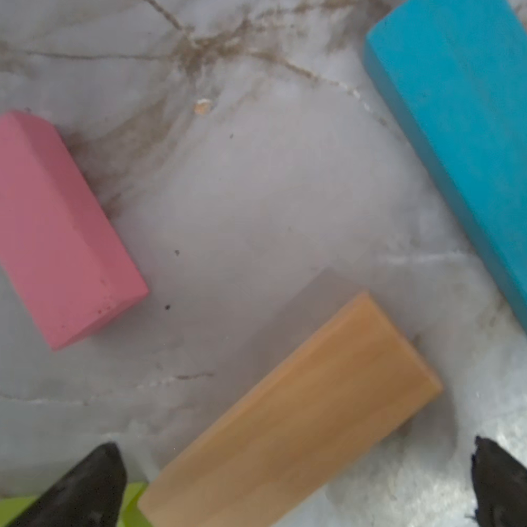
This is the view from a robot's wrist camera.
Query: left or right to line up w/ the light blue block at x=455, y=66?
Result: right
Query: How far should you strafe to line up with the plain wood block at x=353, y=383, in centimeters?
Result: right by 1.4 centimetres
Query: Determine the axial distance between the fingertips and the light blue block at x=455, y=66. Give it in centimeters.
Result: 2.8 centimetres
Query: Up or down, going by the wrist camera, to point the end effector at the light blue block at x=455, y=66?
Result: up
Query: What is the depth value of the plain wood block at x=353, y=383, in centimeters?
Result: 9.1 centimetres
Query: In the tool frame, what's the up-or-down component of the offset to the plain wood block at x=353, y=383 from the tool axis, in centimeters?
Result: up by 2.1 centimetres
